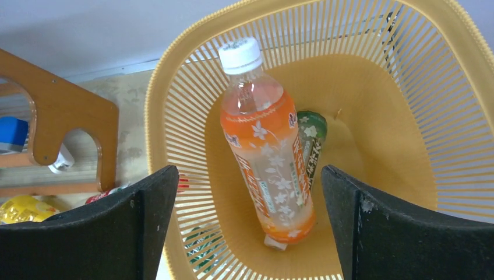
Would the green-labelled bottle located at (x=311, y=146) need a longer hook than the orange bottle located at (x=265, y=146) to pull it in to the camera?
yes
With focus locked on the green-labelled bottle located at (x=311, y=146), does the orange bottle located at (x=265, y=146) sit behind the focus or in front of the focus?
in front of the focus
